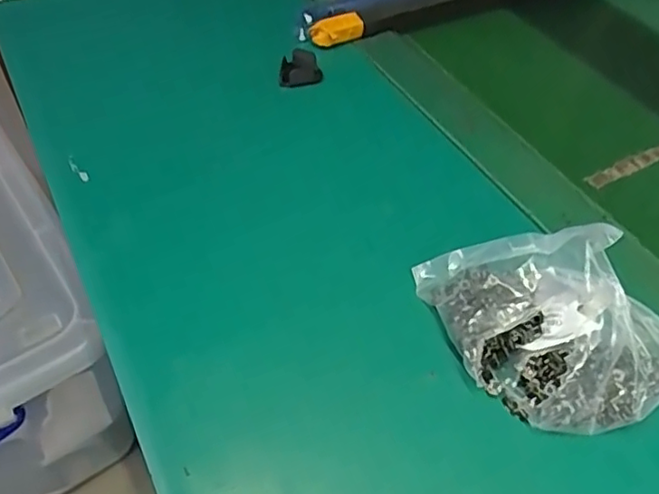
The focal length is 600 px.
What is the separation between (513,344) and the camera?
1.178ft

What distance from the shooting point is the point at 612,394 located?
344mm

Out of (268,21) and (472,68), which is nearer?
(472,68)

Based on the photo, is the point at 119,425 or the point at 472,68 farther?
the point at 119,425

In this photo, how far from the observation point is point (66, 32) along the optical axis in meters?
0.743

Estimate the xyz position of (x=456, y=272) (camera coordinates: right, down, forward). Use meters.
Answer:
(0.082, 0.017, 0.390)

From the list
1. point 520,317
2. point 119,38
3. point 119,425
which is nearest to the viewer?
point 520,317

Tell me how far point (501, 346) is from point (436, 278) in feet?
0.205

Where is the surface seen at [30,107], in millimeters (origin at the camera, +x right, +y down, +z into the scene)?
(-450, -211, 909)

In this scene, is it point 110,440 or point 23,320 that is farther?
point 110,440

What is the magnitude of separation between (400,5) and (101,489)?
94.7 centimetres

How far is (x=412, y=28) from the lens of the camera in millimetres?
632

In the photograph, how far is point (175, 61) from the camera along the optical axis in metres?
0.927

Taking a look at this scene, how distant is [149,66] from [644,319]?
2.537 ft

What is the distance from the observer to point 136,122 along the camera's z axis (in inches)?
40.65

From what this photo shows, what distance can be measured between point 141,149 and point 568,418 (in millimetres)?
935

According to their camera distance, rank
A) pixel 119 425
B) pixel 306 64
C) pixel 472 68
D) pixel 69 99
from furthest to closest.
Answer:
pixel 119 425 > pixel 69 99 > pixel 472 68 > pixel 306 64

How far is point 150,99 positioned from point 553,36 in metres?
0.611

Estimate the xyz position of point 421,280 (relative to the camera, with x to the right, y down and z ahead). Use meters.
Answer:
(0.061, 0.022, 0.400)

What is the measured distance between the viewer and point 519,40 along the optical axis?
2.353 ft

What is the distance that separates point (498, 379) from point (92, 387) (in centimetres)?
75.8

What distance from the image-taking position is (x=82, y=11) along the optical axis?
0.705m

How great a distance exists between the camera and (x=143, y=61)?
0.881 metres
